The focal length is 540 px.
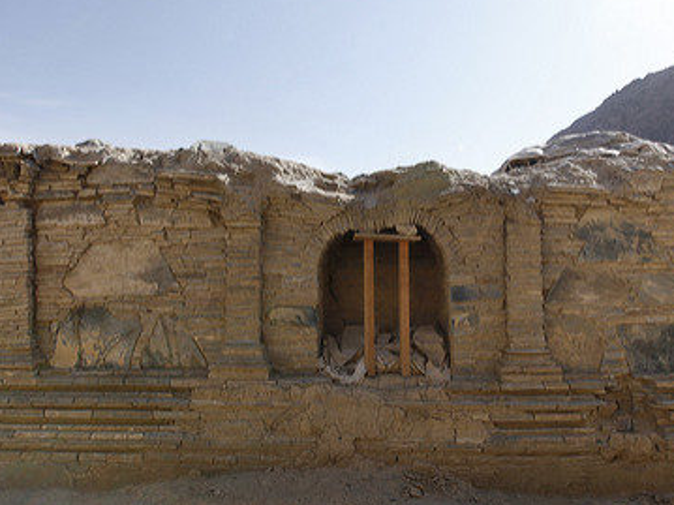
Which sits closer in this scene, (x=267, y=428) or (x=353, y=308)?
(x=267, y=428)

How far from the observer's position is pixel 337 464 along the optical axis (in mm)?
5232

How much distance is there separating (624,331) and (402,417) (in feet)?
8.12

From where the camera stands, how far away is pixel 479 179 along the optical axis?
550 centimetres

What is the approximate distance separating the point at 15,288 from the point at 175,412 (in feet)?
6.84

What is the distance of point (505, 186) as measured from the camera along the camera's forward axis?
543cm

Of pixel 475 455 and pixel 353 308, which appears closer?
pixel 475 455

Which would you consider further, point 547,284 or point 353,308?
point 353,308

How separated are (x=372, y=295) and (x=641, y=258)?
112 inches

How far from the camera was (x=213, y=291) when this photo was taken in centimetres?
558

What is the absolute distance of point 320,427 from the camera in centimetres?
527

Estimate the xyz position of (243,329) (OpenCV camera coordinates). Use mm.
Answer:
(-921, 762, 5455)

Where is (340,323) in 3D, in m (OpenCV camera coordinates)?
(0.06, 0.84, 6.39)

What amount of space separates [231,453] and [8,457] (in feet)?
7.21

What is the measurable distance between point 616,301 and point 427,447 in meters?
2.47

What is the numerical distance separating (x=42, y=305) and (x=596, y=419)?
5.76 metres

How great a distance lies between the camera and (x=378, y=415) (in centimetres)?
527

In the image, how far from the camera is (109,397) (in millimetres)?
5472

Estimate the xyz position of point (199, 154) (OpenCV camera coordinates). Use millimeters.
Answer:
(-1404, -1018, 5637)

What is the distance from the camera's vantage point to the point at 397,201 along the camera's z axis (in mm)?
5515

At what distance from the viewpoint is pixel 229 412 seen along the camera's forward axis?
5.31 meters
